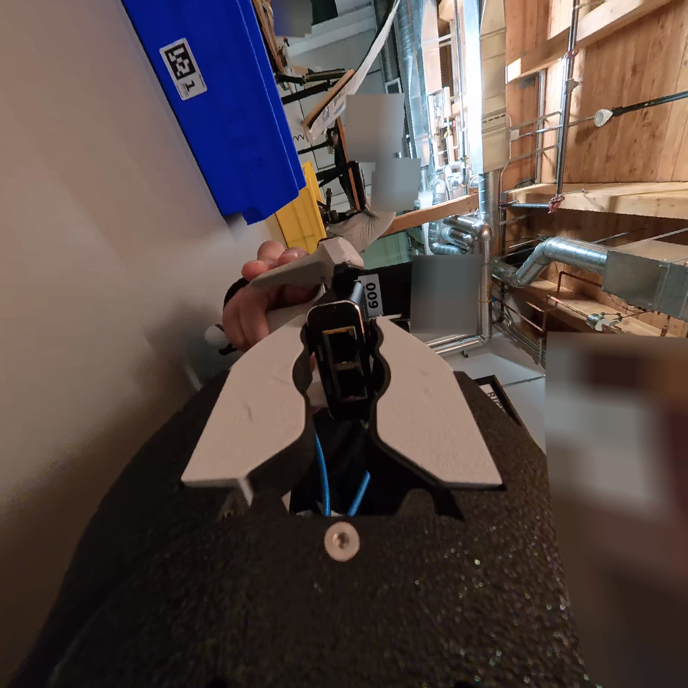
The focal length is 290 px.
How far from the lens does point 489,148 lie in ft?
10.272

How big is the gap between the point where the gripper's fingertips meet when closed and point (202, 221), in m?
0.255

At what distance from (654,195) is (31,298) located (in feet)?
10.556

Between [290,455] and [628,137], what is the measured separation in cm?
385.6

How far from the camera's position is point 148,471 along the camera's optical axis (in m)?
0.064

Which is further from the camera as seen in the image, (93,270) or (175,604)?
(93,270)

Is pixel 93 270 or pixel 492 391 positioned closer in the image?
pixel 93 270

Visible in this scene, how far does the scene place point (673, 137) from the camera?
2.152 metres

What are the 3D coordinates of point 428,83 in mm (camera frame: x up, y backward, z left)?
(4079, -4517, -1315)

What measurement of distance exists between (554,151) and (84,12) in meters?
4.423

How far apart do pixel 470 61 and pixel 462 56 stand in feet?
3.655

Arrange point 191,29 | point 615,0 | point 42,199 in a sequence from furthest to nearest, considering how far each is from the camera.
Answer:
1. point 615,0
2. point 191,29
3. point 42,199

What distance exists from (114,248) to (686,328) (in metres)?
3.770

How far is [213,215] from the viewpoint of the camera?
0.339 meters

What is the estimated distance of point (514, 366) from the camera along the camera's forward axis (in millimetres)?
3780

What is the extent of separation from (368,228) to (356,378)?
321.4 centimetres

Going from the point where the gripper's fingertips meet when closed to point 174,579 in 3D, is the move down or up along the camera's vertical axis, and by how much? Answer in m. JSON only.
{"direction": "down", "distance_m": 0.047}

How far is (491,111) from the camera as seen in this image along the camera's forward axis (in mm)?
2960

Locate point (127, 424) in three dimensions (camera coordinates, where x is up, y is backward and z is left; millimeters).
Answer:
(-43, -155, 116)

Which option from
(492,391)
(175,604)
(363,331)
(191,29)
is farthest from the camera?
(492,391)

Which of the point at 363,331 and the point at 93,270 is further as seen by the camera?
the point at 93,270

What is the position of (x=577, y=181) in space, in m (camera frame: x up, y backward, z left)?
(1.727, -3.074, -2.482)

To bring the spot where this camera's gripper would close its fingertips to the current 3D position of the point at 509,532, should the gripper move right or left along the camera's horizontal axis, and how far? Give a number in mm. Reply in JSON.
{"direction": "right", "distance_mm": 31}

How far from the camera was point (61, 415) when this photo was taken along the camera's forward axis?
0.409 feet

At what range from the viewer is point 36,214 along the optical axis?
138mm

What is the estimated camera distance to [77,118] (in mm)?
178

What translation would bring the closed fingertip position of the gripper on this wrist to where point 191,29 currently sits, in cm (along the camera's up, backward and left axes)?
(28.5, -12.9, 14.4)
